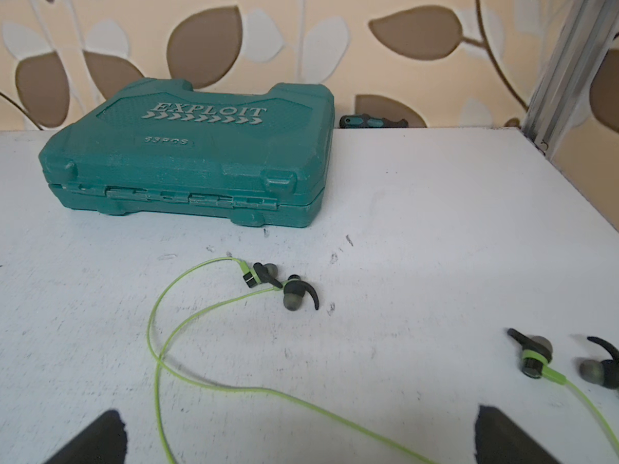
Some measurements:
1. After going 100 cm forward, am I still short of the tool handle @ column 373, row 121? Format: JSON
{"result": false}
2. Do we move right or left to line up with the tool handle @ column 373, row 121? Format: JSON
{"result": "right"}
